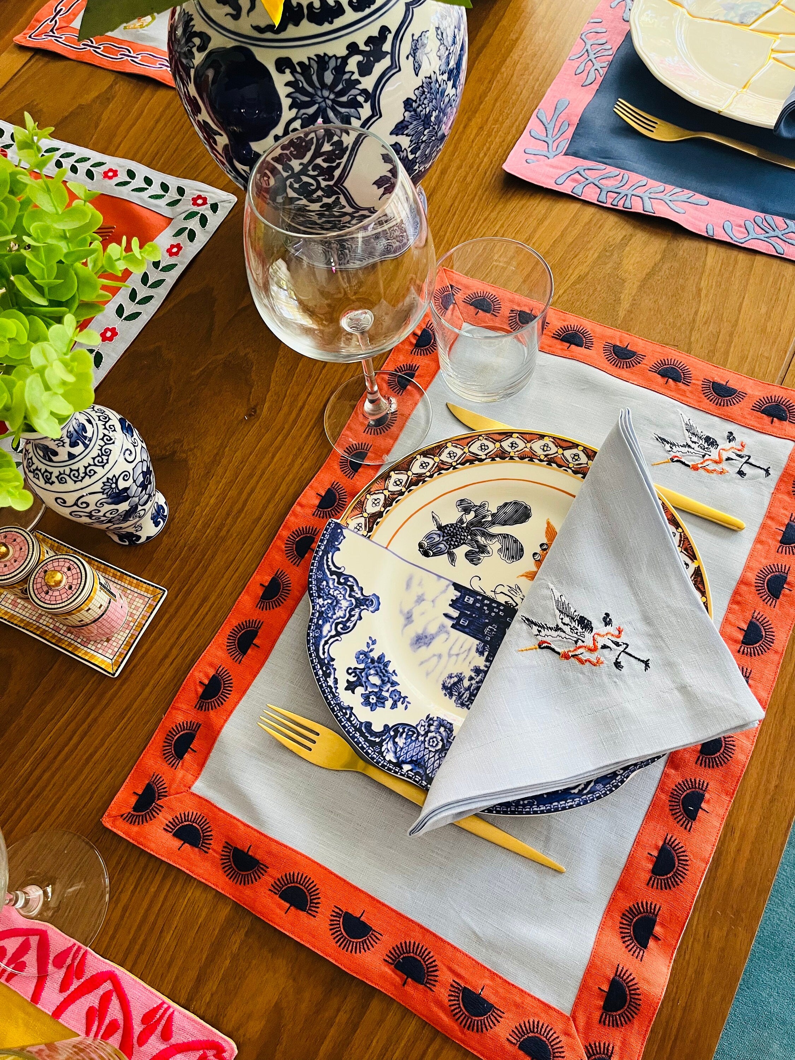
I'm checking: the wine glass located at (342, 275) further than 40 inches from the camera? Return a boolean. False
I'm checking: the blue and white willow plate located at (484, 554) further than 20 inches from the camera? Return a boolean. True
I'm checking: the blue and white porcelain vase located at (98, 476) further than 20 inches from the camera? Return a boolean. True
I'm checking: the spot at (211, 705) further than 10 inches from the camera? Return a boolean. True
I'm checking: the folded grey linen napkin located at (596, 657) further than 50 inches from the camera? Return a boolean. False
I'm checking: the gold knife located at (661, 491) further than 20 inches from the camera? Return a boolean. True
